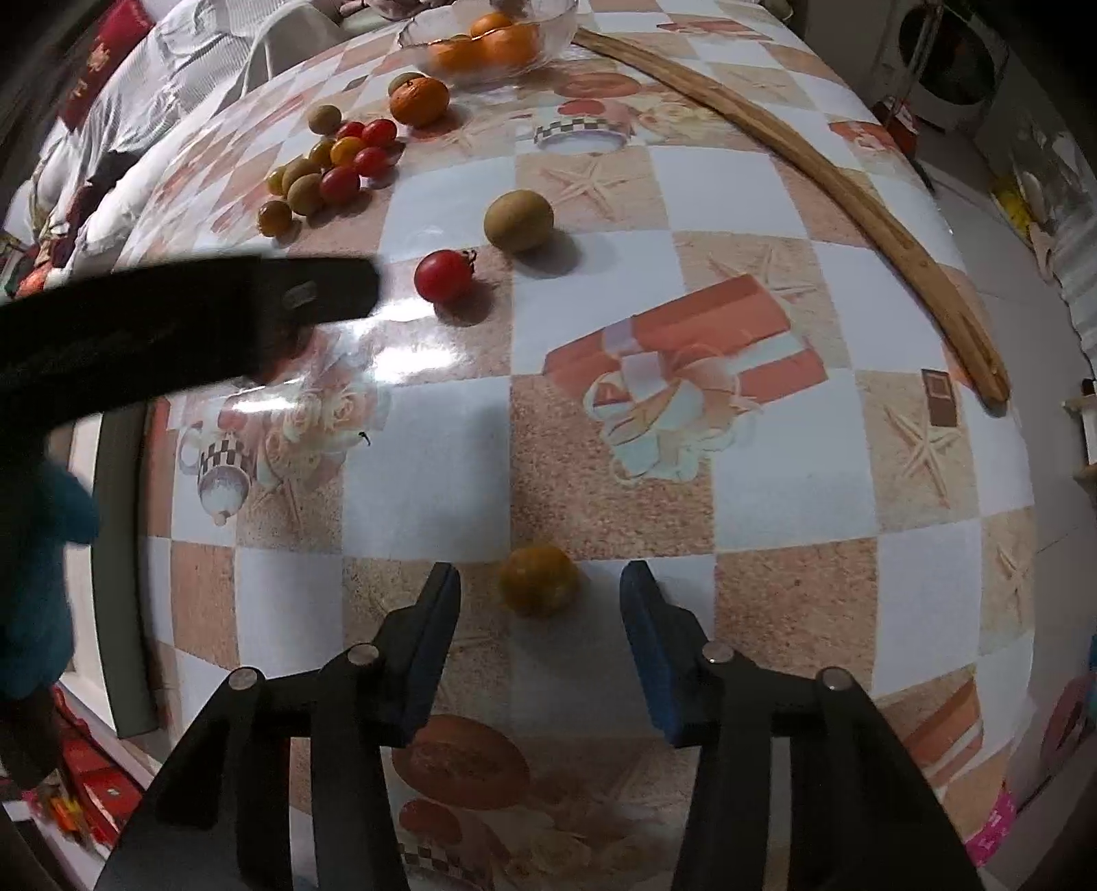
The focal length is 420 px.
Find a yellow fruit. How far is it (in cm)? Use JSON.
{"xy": [539, 580], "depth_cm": 11.3}
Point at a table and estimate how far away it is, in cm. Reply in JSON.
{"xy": [788, 480], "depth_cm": 12.3}
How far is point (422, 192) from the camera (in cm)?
17.2
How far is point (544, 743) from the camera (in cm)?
12.0
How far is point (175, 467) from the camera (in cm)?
17.1
